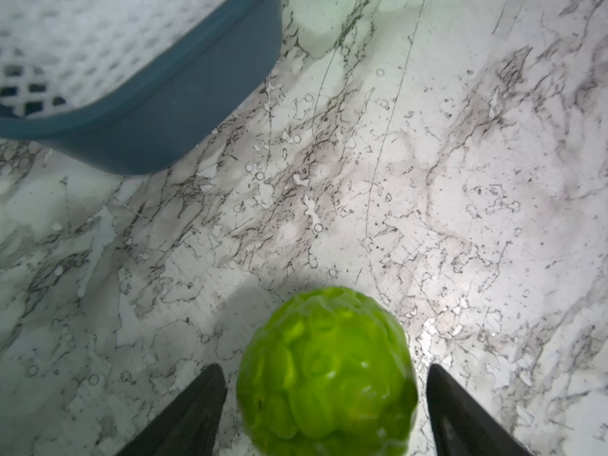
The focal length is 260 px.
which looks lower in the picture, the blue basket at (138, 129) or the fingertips The fingertips.
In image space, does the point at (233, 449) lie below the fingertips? Yes.
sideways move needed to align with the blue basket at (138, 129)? Left: 7.6cm.
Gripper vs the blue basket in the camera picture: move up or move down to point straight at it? Up.
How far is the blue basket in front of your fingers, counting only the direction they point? Approx. 5.0cm.
